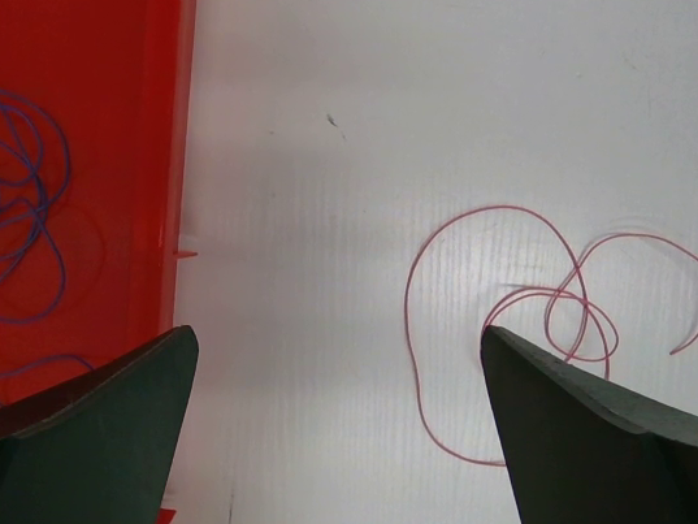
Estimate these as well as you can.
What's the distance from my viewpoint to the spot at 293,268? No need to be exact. 28cm.
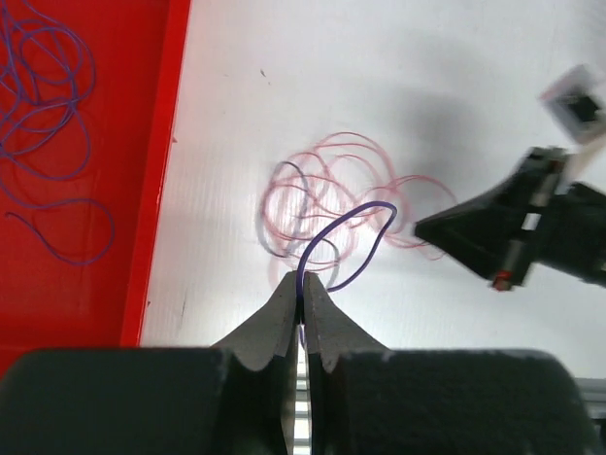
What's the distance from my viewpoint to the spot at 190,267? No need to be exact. 35cm.
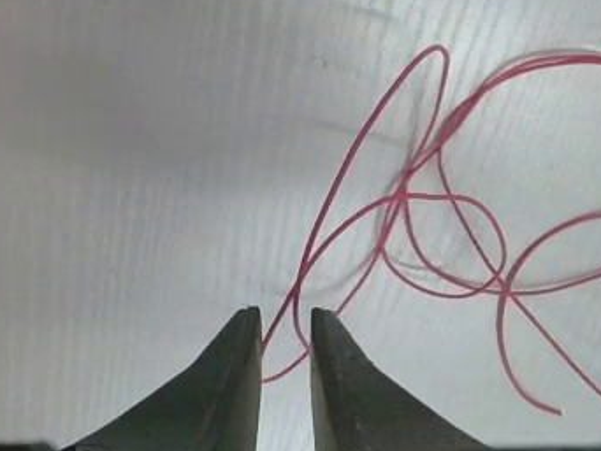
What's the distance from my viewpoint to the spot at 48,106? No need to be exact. 19cm.
